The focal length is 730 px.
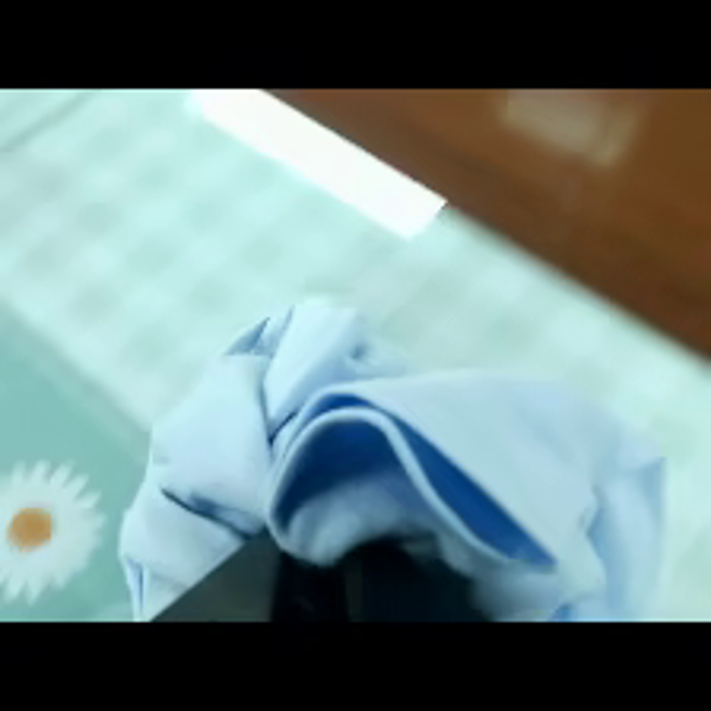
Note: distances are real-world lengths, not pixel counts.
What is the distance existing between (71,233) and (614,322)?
1.775 ft

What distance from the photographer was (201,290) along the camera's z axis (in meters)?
0.713

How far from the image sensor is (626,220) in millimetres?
697

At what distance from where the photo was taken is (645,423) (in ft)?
1.993

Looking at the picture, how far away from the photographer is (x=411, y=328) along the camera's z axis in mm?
670

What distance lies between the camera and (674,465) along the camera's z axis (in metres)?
0.589

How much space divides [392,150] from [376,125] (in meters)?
0.040

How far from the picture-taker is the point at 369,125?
78.1 cm

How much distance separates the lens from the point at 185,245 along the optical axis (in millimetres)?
735

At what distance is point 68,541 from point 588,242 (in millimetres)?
544

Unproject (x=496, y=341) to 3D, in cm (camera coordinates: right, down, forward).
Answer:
(17.0, -4.9, 65.8)

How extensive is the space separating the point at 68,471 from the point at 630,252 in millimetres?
551

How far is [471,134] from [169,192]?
0.322 metres

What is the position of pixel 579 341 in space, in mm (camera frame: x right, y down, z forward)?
(242, -48, 650)

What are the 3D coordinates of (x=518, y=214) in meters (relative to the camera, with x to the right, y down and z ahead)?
(0.206, -0.177, 0.713)

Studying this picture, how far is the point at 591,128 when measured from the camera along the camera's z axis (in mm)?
751

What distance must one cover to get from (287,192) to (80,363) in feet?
0.891

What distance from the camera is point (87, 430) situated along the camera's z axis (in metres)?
0.657
